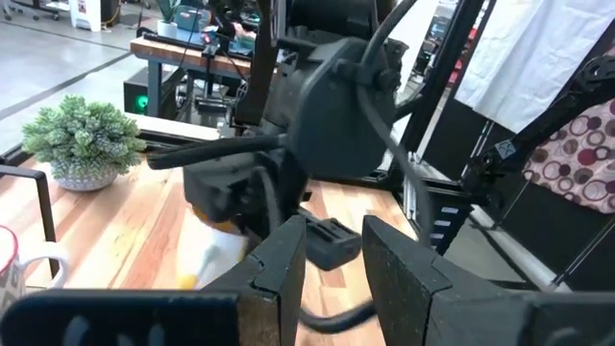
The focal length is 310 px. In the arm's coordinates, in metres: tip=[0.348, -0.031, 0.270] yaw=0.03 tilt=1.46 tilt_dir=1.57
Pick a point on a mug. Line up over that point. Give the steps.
Mug: at (17, 258)
Where the gripper would land: below the picture
Gap right in the picture ≈ -0.195 m
Gap up in the picture ≈ 0.082 m
Picture right, in the arm's axes = (cos(yaw), sin(yaw)) = (cos(0.03), sin(0.03)) = (1.000, 0.030)
Picture up, in the arm's axes = (-sin(yaw), cos(yaw)) = (-0.030, 1.000)
Move = gap right * picture right + gap up * picture up = -0.195 * (1.000, 0.030) + 0.082 * (-0.030, 1.000) = (-0.197, 0.076) m
Target = tip + move = (0.348, -0.031) + (-0.197, 0.076) = (0.151, 0.045) m
Length of the move = sqrt((-0.197)^2 + 0.076^2) = 0.211 m
Lined up before the move (within 0.02 m)? 0.211 >= 0.02, so no
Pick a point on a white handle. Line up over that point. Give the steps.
White handle: at (48, 250)
Where the gripper would land: below the picture
Gap right in the picture ≈ -0.184 m
Gap up in the picture ≈ 0.096 m
Picture right, in the arm's axes = (cos(yaw), sin(yaw)) = (cos(0.03), sin(0.03)) = (1.000, 0.030)
Picture up, in the arm's axes = (-sin(yaw), cos(yaw)) = (-0.030, 1.000)
Move = gap right * picture right + gap up * picture up = -0.184 * (1.000, 0.030) + 0.096 * (-0.030, 1.000) = (-0.187, 0.090) m
Target = tip + move = (0.348, -0.031) + (-0.187, 0.090) = (0.161, 0.059) m
Length of the move = sqrt((-0.187)^2 + 0.090^2) = 0.208 m
Lined up before the move (within 0.02 m)? 0.208 >= 0.02, so no
